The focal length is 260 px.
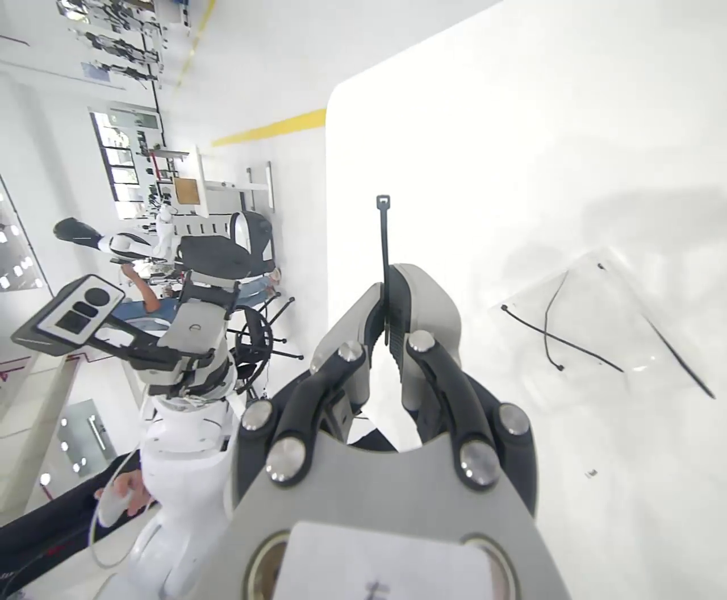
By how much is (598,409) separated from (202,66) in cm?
552.3

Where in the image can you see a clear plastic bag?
(602, 283)

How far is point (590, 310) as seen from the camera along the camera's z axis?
0.203 meters

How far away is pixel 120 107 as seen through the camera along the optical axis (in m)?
4.374

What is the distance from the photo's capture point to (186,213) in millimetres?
2787

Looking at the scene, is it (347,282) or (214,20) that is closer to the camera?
(347,282)

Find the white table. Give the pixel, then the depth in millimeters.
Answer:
(512, 142), 227 millimeters

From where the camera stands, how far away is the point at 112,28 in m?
3.860

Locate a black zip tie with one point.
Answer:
(385, 250)

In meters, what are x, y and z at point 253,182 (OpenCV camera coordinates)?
(-1.538, -1.150, 2.946)

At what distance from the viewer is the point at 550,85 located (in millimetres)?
199

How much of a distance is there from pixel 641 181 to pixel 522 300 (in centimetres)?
11.9

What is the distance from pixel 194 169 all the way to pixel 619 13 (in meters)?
3.071

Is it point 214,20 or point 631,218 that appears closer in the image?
point 631,218

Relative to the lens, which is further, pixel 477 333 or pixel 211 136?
pixel 211 136

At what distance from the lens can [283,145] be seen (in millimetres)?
2188

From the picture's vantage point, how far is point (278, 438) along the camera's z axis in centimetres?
6.0

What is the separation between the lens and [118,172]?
4367 millimetres

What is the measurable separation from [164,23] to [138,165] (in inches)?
87.98

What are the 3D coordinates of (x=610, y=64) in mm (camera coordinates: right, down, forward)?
(154, -147, 172)
